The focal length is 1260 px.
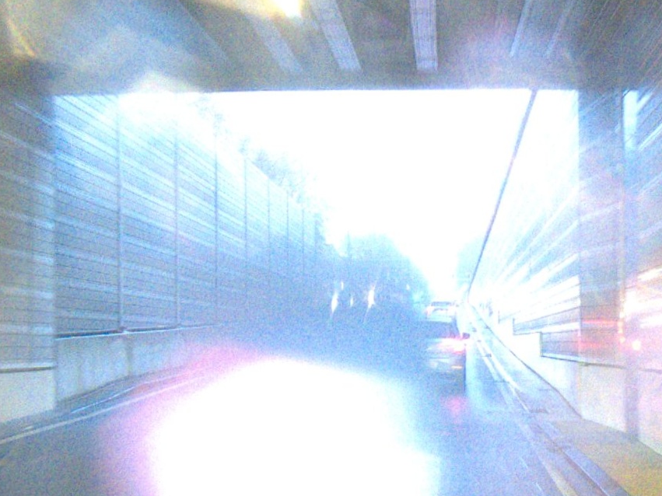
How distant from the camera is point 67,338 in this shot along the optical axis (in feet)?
68.0

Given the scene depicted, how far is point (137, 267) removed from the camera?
26108mm

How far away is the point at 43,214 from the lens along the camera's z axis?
19.1 meters

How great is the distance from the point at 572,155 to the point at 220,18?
7.16 m

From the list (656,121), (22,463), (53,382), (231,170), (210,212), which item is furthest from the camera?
(231,170)

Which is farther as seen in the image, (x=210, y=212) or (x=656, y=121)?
(x=210, y=212)

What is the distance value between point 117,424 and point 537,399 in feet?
26.4

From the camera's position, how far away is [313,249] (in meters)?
58.4

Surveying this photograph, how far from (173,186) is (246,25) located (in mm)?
13359

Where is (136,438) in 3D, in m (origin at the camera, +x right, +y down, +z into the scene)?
(-2.39, 2.24, 15.63)

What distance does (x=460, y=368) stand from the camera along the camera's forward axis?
25.0 metres

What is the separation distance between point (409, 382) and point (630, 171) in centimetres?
973

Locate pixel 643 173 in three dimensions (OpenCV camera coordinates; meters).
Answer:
(3.82, -0.87, 15.16)

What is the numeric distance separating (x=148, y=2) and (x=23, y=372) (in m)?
5.85

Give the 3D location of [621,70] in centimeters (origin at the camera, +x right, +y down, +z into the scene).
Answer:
(390, -228, 1673)

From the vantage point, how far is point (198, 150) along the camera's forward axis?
1265 inches

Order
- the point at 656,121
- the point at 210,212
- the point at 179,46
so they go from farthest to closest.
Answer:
the point at 210,212, the point at 179,46, the point at 656,121

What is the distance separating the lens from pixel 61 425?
17061 mm

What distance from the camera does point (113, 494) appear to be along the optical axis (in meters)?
10.7

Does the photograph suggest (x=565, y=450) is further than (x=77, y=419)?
No

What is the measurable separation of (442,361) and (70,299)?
7580 mm

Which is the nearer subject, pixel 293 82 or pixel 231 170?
pixel 293 82

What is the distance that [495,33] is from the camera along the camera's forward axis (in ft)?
53.9
